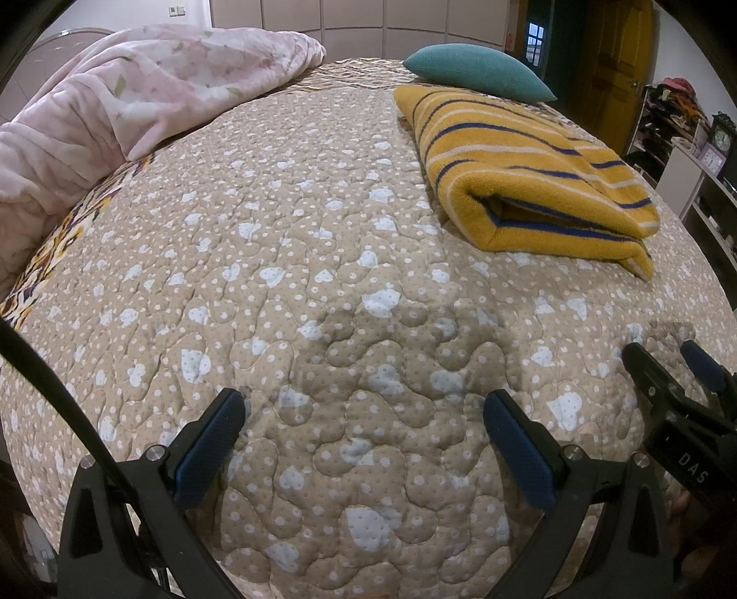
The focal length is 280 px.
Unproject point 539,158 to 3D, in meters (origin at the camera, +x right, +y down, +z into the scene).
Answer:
(0.115, -0.099, 0.142)

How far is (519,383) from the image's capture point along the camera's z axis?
0.346ft

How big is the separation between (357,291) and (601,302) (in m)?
0.150

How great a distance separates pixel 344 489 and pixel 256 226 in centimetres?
16.1

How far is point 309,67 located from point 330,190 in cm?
111.0

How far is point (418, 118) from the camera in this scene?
0.204 m

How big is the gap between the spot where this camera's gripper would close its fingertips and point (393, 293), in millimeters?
44

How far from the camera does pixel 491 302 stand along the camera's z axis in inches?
5.19

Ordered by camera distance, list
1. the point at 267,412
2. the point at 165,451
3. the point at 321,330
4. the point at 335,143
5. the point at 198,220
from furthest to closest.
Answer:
the point at 335,143
the point at 198,220
the point at 321,330
the point at 267,412
the point at 165,451

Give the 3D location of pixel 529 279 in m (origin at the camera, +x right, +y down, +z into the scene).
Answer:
(0.093, -0.017, 0.141)

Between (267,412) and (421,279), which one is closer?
(267,412)

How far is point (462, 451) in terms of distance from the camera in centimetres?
9.1

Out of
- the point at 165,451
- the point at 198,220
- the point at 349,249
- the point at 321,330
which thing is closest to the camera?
the point at 165,451

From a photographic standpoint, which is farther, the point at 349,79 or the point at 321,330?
the point at 349,79

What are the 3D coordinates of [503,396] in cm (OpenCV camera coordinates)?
(5.2, 3.3, 9.4)

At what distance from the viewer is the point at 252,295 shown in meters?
0.137

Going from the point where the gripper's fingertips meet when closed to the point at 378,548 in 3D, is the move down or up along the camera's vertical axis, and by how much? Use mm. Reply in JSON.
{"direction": "down", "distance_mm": 47}

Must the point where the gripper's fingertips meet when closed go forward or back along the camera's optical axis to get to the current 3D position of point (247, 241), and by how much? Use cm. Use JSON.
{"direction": "forward", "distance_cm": 3.4}

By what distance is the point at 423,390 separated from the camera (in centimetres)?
10.7

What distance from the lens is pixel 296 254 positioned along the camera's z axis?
15.5cm

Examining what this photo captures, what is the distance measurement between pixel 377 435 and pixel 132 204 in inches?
12.41

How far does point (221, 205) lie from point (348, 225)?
0.108 meters

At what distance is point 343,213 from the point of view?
0.580 ft

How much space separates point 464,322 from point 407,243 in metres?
0.058

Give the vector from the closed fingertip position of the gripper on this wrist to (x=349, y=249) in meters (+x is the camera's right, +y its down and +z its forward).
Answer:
(-0.008, -0.068, 0.025)

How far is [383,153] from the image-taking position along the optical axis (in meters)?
0.234

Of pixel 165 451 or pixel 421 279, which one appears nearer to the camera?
pixel 165 451
